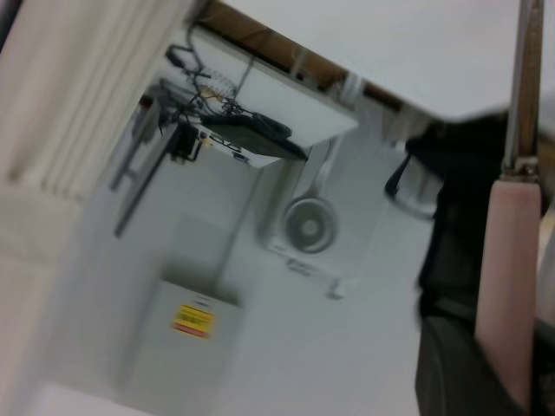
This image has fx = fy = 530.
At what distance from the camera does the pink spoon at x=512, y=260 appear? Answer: approximately 0.130 metres
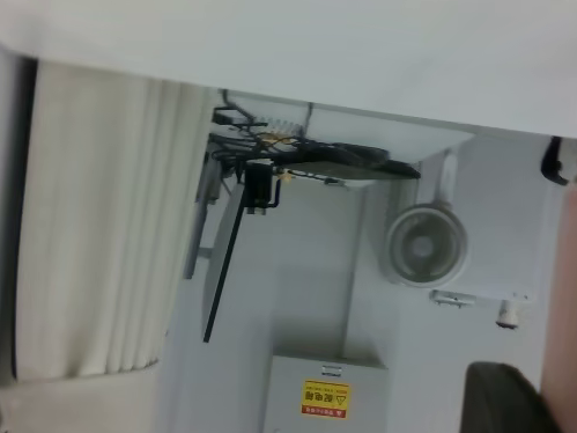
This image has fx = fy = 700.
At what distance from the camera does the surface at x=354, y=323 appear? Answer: approximately 2.918 metres
